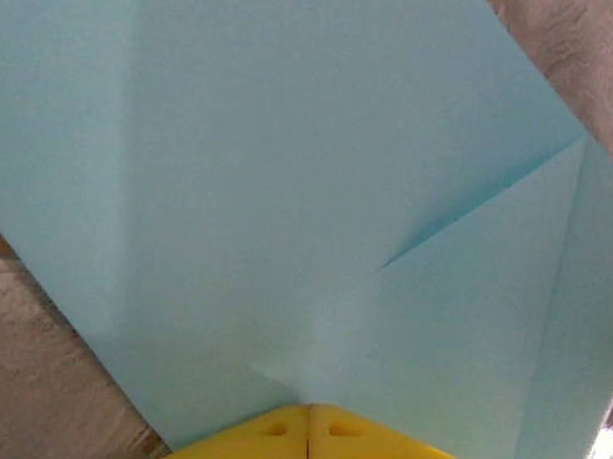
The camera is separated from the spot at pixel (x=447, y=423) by 11.8 cm.
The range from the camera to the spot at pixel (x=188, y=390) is 7.6 cm.
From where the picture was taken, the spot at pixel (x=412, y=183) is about 10.2 cm away.
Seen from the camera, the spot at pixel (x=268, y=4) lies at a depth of 7.8 cm.
